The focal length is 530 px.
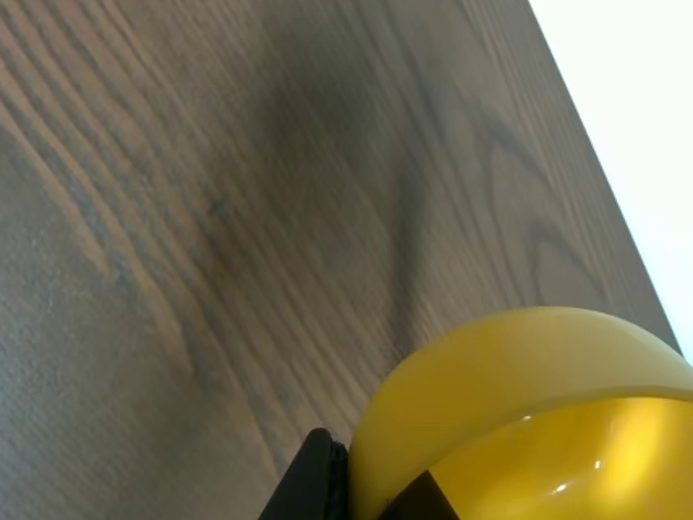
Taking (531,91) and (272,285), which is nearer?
(272,285)

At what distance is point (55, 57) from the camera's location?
23.5cm

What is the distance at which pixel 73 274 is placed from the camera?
0.237 metres

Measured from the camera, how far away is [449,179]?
1.149 ft

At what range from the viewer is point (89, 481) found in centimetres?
23.8

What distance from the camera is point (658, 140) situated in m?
0.388

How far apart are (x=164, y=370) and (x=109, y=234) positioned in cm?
7.0

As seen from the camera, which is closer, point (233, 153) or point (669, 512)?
point (669, 512)

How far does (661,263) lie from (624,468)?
0.415 metres

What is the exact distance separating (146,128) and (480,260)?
227mm

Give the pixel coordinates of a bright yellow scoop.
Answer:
(562, 434)

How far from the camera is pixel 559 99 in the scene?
1.337ft

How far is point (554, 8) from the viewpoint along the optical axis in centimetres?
38.4

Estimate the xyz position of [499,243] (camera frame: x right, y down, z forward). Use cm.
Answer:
(10.9, -1.1, 37.3)

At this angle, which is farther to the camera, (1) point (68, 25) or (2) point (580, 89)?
(2) point (580, 89)

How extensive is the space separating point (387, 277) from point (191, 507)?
16.5cm

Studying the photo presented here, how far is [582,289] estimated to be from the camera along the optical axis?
0.419 m

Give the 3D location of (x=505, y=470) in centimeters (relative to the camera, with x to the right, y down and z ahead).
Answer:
(3.2, 4.3, 10.5)
